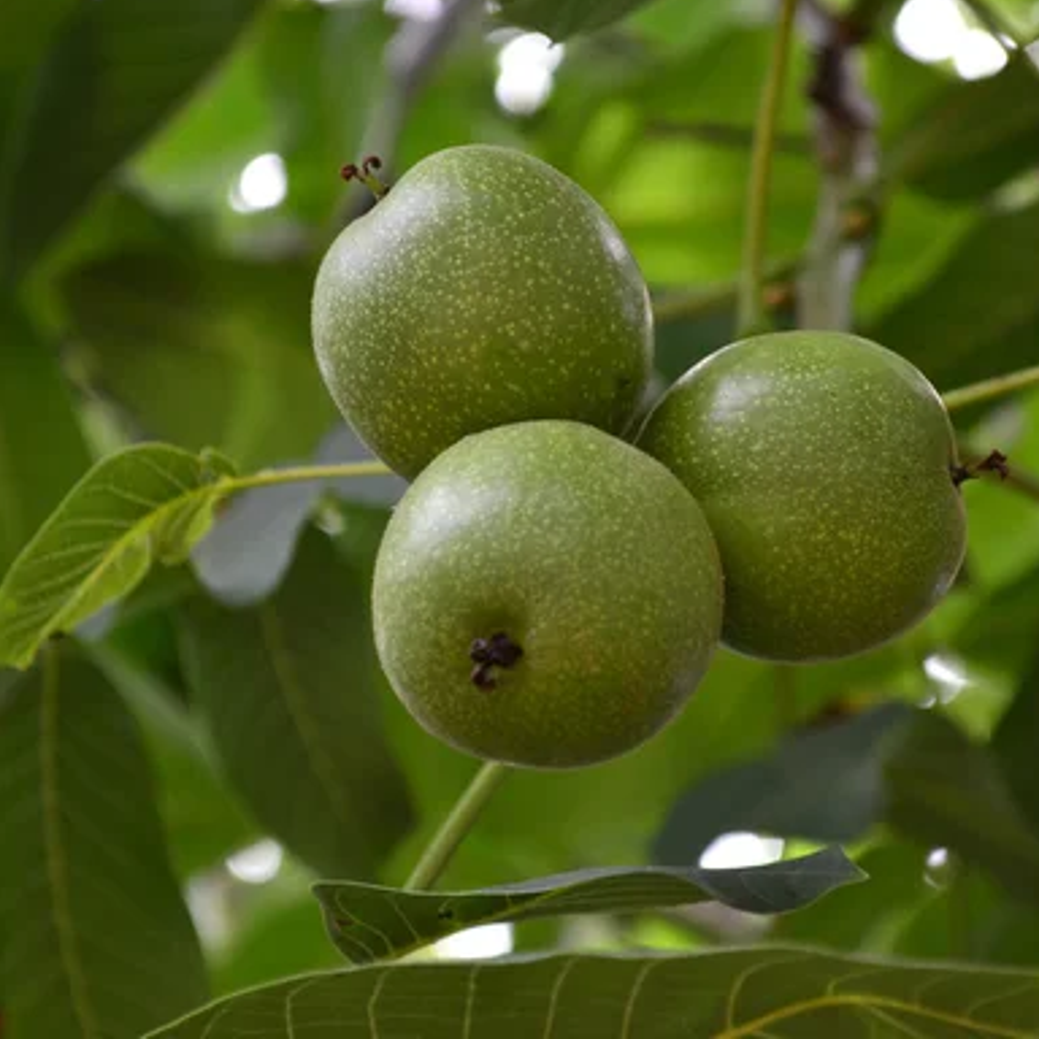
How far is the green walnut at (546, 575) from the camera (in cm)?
73.9
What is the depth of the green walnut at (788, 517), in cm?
76.5
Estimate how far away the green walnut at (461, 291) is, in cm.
76.7
